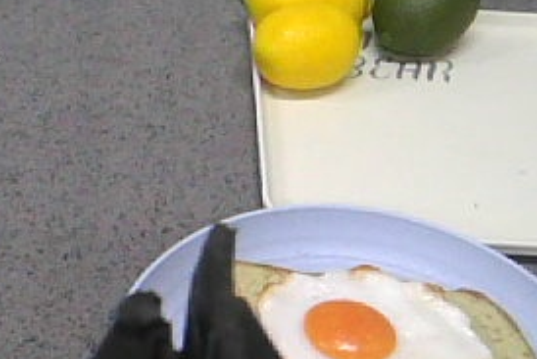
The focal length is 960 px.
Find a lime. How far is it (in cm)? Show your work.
Location: (426, 2)
Edges: (373, 4), (479, 4)
Apparent size = 479 − 373 = 106 px
Actual size ≈ 7.1 cm
Depth = focal length × actual size / apparent size = 960 × 7.1 / 106 = 64.3 cm
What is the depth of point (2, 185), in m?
0.547
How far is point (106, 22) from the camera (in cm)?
70.4
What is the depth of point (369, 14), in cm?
70.3
